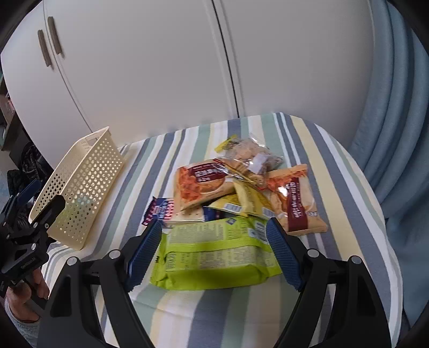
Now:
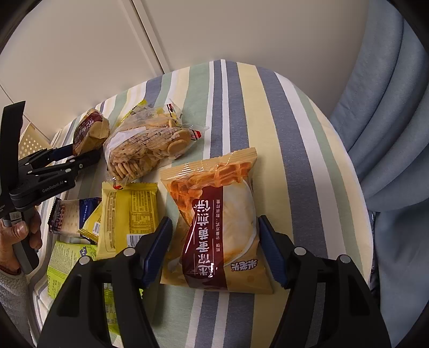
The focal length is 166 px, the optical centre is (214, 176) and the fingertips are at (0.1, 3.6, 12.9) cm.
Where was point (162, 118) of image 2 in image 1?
[260, 148]
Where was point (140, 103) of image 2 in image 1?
[232, 136]
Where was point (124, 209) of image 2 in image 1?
[255, 193]
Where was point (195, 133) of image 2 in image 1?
[279, 159]
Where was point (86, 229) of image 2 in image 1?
[219, 209]
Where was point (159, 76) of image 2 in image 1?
[237, 119]
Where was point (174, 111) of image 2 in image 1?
[263, 146]
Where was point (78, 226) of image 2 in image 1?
[201, 214]
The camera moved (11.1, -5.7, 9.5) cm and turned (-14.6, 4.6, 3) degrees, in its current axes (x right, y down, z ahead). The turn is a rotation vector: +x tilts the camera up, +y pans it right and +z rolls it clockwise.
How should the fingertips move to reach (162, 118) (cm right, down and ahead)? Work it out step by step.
Match in image 1: (260, 148)
Lens distortion: too large to triangulate
Depth ~ 14.6 cm
Right of the camera ~ -4.9 cm
Down from the camera ~ -5.6 cm
From the fingertips = (right, down, depth) - fingertips = (-4.9, -5.6, 14.6) - (0.1, 3.6, 12.9) = (-5.0, -9.2, 1.7) cm
Between the fingers? no
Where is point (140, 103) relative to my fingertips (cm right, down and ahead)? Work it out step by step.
Match in image 1: (232, 136)
Lens distortion: too large to triangulate
Depth ~ 20.4 cm
Right of the camera ~ -10.6 cm
Down from the camera ~ -10.5 cm
From the fingertips = (right, down, depth) - fingertips = (-10.6, -10.5, 20.4) - (0.1, 3.6, 12.9) = (-10.7, -14.1, 7.5) cm
Between the fingers? no
